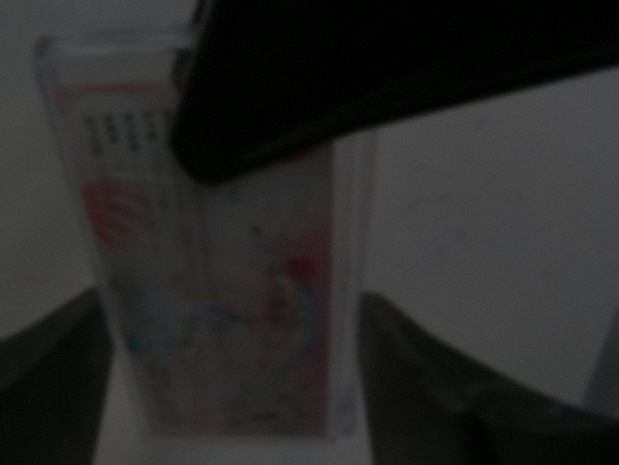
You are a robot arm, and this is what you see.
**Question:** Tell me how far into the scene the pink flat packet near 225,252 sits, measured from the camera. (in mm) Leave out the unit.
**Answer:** 123

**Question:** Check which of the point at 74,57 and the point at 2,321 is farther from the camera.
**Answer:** point at 2,321

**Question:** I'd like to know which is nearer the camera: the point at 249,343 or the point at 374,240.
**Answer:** point at 249,343

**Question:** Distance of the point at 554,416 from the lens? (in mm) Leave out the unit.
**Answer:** 72

